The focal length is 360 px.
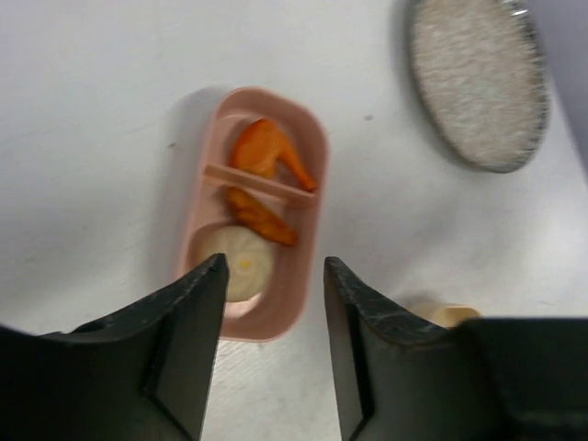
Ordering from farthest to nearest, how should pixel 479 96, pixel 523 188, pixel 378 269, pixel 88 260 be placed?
pixel 523 188 > pixel 479 96 > pixel 378 269 > pixel 88 260

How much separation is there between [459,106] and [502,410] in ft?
1.570

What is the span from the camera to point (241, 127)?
30.3 centimetres

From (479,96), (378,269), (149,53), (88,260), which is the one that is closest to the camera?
(88,260)

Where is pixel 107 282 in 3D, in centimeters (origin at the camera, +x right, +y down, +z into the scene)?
(-12.8, 4.2, 25.6)

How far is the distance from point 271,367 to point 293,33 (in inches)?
12.16

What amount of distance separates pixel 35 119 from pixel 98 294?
0.416ft

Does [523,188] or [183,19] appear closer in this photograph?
[183,19]

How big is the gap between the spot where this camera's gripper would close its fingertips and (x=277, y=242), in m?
0.141

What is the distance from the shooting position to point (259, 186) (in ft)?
0.964

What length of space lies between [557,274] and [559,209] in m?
0.099

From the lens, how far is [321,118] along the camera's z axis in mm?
352

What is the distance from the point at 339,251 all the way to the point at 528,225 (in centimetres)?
32.7

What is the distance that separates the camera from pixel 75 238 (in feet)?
0.815

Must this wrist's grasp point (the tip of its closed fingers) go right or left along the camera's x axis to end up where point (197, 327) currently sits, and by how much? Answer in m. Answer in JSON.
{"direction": "left", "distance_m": 0.021}

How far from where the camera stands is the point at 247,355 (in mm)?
300

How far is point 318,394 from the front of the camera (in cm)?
32.8

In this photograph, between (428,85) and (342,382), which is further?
(428,85)

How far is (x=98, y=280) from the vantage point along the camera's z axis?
253 mm

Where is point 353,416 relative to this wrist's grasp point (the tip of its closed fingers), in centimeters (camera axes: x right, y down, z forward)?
(2.1, 2.9, -6.5)

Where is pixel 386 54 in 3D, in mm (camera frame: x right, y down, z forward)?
(111, -189, 399)

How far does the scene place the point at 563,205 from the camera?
0.548 metres

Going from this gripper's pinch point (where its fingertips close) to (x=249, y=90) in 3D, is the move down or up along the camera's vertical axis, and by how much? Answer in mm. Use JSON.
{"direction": "up", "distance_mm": 120}

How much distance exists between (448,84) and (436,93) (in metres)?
0.029

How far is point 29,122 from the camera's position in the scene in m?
0.241

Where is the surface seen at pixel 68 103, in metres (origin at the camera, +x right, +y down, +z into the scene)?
(-0.154, -0.085, 0.252)

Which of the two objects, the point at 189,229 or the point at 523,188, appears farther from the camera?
the point at 523,188
